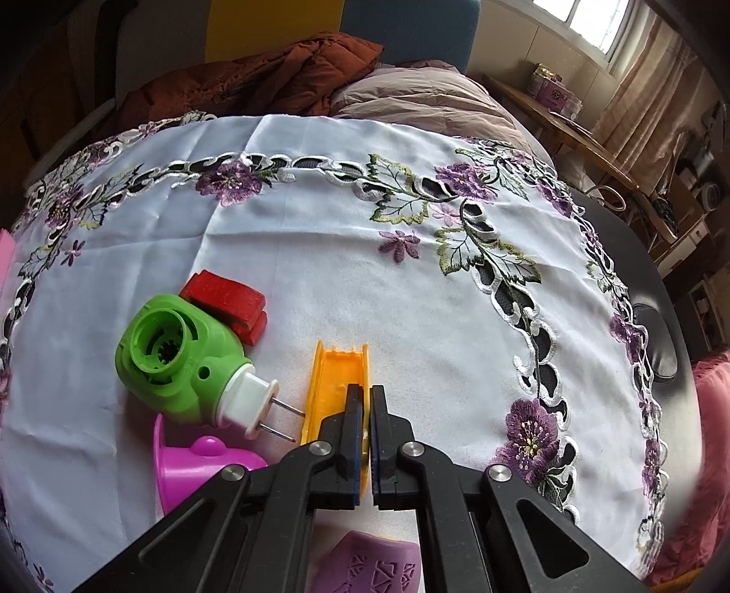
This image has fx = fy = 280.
the spot at <301, 295> observed depth	15.2 centimetres
the spot at <188, 427> compared to the spot at <491, 356>, nearer	the spot at <188, 427>
viewer distance to the spot at <414, 391>	13.7 centimetres
depth at the spot at <205, 267>	14.8 centimetres
the spot at <553, 297> distance from lens	18.6 centimetres
the spot at <538, 128> depth from viewpoint	52.3 centimetres
dist the spot at <553, 297> to the spot at <301, 295>	18.8 centimetres
distance the spot at <188, 427> to the spot at <414, 391>	11.4 centimetres
